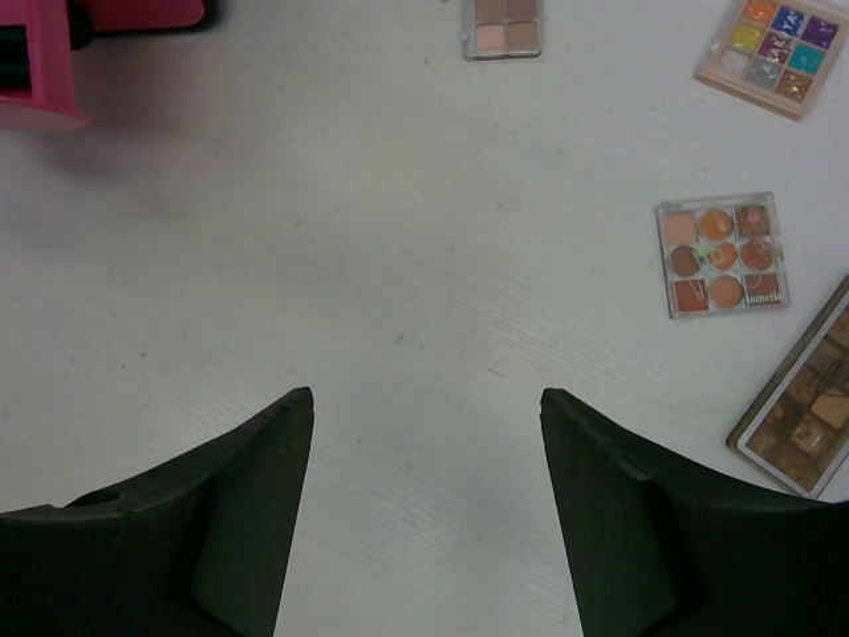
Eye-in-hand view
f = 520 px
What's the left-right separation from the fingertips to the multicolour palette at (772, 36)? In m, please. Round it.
0.22 m to the right, roughly.

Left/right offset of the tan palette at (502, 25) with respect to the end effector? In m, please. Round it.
Looks like 0.05 m to the right.

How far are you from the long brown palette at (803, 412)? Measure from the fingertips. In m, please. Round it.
Looks like 0.26 m.

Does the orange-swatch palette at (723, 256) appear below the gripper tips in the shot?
No.

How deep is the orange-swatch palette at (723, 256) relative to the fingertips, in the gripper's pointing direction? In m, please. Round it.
Roughly 0.15 m ahead of the tips.

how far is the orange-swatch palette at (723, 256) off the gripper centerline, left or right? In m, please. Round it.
It's 0.18 m to the right.

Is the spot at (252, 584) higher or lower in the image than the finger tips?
In the image, the spot at (252, 584) appears lower than the finger tips.

